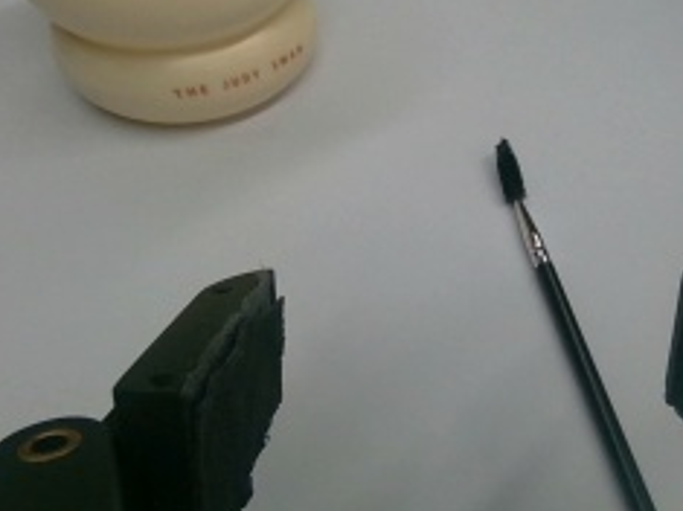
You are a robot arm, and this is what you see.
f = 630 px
What is the depth value of the spot at column 620, row 56, in inches? Just the number.
Answer: 11
Depth reading at the spot at column 469, row 509, in inches? Just the number.
Answer: 6
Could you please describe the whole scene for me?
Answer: A slim dark-handled tool with a bristled tip lies on a pale, plain surface, and a cream-coloured rounded object with reddish lettering stands at the top left. Dark gripper parts reach into view from the lower left and the right edge.
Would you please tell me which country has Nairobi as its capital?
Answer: Nairobi is the capital of Kenya.
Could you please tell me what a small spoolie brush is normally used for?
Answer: It is normally used for grooming eyebrows or combing through eyelashes.
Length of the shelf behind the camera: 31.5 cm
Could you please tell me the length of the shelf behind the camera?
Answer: The shelf behind the camera is 31.5 cm long.
Please report the distance between the lens and the brush at column 582, row 367. [inches] Just the number.
Answer: 7
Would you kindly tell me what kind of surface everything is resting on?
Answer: Everything is resting on a plain, smooth, whitish-grey surface.
